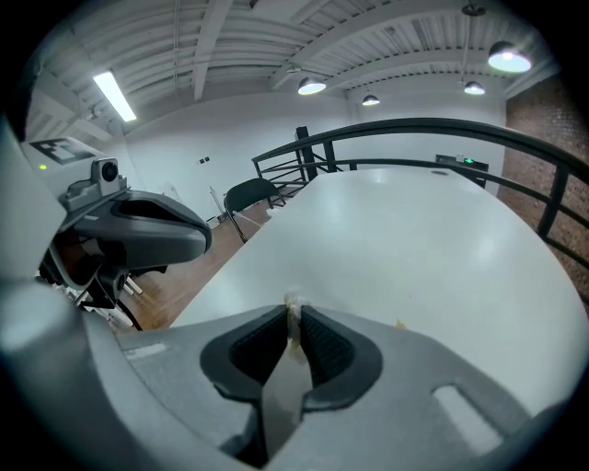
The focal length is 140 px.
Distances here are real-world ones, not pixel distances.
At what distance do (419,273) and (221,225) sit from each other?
10.512ft

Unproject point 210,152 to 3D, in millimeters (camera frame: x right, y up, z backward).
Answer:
(-1731, 1681, -2346)

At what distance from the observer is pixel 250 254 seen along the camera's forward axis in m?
0.24

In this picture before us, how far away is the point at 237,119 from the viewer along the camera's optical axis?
7.749 ft

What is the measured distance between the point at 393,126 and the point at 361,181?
1.640 feet

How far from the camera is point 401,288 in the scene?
0.389ft

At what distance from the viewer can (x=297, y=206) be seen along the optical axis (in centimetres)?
36.2

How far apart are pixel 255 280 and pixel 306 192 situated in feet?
1.12

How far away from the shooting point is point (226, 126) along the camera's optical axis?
2313 mm

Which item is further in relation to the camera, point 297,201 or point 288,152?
point 288,152

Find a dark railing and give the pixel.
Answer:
(443,128)

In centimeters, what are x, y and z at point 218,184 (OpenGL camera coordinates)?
(-163.9, 107.1, -267.8)

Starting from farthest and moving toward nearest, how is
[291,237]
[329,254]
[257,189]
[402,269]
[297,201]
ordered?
[257,189] > [297,201] > [291,237] > [329,254] > [402,269]

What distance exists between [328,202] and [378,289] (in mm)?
248

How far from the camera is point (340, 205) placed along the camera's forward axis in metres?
0.31

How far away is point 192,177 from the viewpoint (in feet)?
7.63

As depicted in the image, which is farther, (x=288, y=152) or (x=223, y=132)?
(x=223, y=132)

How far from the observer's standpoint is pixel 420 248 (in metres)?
0.15
